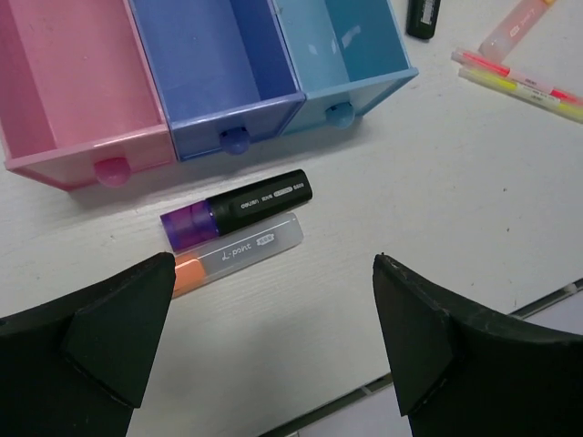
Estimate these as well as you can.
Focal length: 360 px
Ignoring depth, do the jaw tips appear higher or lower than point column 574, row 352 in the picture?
higher
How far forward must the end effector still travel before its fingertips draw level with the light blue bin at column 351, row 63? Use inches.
about 7.2in
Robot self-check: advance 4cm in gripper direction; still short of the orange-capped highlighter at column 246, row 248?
yep
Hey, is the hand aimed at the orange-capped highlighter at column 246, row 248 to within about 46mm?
nope
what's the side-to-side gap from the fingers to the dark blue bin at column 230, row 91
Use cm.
3.5cm to the left
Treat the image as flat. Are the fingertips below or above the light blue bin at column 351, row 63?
below
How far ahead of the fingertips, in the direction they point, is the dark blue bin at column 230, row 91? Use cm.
about 15.2cm
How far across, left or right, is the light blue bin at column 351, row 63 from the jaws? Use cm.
5.5cm to the right
